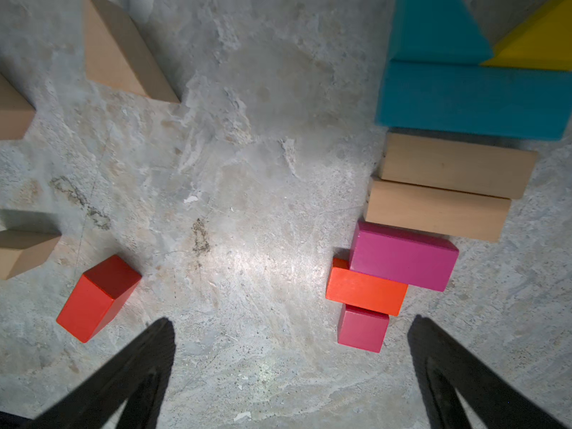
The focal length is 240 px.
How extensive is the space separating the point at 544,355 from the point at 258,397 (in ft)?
0.73

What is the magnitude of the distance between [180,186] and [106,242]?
0.08m

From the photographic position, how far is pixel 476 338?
0.17 meters

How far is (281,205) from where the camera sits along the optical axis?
168mm

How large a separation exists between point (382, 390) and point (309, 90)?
8.74 inches

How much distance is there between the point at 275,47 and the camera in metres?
0.14

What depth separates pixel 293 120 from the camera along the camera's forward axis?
0.15m

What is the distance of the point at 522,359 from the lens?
0.17 metres

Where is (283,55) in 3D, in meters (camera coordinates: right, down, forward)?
(-0.001, -0.089, 0.144)

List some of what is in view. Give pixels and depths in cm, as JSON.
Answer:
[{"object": "pink cube", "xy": [363, 329], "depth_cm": 16.9}, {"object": "teal wedge", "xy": [433, 33], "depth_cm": 10.9}]

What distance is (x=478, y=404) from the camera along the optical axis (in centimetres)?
6.4

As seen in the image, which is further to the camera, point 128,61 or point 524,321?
point 524,321

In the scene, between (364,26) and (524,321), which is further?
(524,321)

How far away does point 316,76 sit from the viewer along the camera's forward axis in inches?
5.66

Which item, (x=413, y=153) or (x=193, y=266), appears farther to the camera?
(x=193, y=266)

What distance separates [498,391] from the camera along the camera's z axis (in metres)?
0.06

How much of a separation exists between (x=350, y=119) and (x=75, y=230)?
0.741ft

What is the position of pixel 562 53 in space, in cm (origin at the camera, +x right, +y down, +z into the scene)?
(12.4, -6.7, 10.5)
